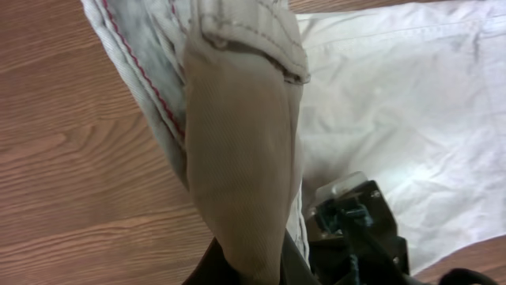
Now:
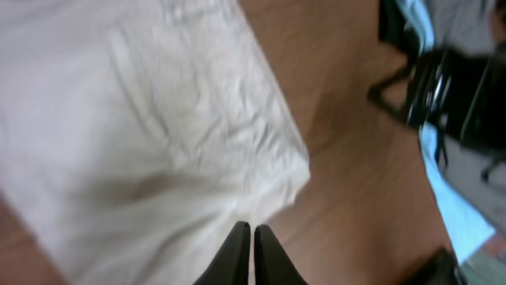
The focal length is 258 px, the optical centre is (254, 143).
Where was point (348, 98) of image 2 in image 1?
out of view
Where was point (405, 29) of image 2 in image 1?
out of view
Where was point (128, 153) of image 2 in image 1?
[360, 141]
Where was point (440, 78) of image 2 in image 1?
out of view
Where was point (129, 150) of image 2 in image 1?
[361, 138]
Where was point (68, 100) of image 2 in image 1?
[326, 87]
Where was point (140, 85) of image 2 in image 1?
[386, 83]
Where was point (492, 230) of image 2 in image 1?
out of view
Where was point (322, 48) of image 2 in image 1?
out of view
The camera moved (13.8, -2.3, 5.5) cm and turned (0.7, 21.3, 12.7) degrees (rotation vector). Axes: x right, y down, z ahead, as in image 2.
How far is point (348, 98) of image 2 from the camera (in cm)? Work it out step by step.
Same point in image 1: out of view, so can't triangulate
Depth ~ 36.8 cm
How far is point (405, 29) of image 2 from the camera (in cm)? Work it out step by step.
Same point in image 1: out of view, so can't triangulate
Depth ~ 37.2 cm
